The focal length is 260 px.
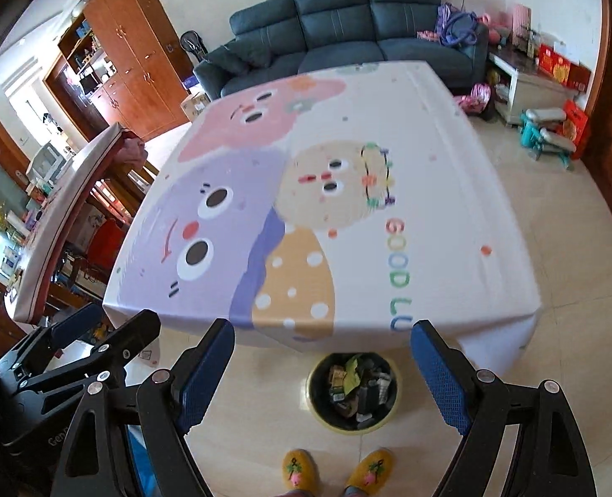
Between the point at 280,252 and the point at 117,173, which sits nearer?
the point at 280,252

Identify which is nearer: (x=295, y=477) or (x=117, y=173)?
(x=295, y=477)

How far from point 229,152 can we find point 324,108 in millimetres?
194

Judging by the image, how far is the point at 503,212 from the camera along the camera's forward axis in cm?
23.5

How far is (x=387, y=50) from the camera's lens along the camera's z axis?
1.273 metres

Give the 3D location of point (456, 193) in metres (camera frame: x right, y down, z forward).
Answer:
(0.179, -0.068, 0.266)

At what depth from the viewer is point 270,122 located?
0.454m

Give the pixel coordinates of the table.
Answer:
(353, 221)

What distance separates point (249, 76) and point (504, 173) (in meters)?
1.723

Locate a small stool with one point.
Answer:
[546,135]

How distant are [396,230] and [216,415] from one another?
0.982m

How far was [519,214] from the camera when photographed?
882 mm

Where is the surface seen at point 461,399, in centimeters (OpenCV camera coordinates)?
(4.8, 4.7, 5.9)

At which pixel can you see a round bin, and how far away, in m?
[355,393], 0.633 m

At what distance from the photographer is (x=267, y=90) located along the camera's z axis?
563 millimetres

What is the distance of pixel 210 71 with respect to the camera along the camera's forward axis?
1.449m

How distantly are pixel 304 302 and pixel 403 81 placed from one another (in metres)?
0.498

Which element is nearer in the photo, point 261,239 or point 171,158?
point 261,239

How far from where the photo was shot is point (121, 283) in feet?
1.137

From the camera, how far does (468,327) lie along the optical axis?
7.79 inches
